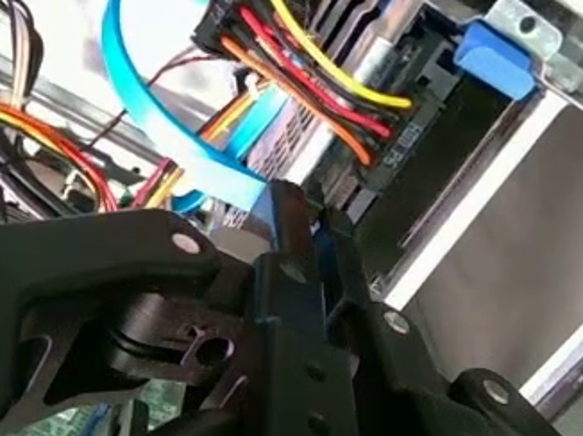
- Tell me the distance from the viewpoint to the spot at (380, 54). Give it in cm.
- The camera is 16 cm from the spot at (380, 54).
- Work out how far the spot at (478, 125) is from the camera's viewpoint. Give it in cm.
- Roughly 17 cm from the viewpoint.
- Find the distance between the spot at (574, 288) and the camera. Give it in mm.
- 215 mm, roughly.
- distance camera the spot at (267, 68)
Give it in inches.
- Depth: 6 in.
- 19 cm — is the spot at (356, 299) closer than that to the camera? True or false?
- True
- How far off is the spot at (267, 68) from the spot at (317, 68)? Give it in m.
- Around 0.01 m, point to point.
